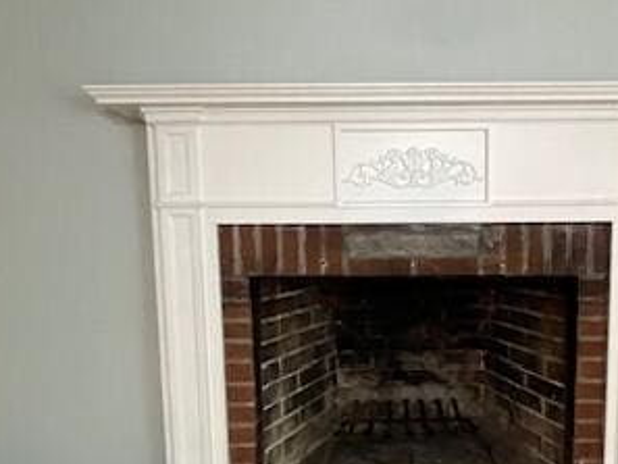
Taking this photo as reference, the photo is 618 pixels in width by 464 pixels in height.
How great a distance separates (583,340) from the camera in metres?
1.89

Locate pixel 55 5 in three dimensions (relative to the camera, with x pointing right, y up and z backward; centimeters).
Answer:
(-76, 69, -220)

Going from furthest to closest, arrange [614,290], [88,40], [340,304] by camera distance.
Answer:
1. [340,304]
2. [88,40]
3. [614,290]

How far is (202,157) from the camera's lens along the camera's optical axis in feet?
6.59

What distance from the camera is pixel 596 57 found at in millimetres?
1940

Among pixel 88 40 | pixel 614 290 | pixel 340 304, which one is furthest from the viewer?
pixel 340 304

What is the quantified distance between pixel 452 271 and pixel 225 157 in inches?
29.8

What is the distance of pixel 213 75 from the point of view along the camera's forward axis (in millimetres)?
2130

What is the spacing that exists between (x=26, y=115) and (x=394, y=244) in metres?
1.23

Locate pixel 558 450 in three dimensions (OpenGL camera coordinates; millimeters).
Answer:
(863, -756, -2086)

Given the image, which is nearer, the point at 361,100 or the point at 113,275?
the point at 361,100

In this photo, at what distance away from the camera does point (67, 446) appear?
2.25 metres

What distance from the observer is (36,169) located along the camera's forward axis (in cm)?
223

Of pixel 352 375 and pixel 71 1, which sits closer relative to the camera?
pixel 71 1

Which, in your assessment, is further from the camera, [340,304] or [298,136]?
[340,304]

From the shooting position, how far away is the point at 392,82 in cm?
199

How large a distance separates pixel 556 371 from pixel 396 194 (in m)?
0.85

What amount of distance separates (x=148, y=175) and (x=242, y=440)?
0.88 metres

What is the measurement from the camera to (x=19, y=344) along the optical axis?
2264mm

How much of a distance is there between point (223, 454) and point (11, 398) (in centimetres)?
75

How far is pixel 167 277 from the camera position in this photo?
6.72 feet

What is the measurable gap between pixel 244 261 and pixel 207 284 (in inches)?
5.2

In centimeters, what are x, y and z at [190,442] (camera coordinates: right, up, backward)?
(-36, -66, -205)
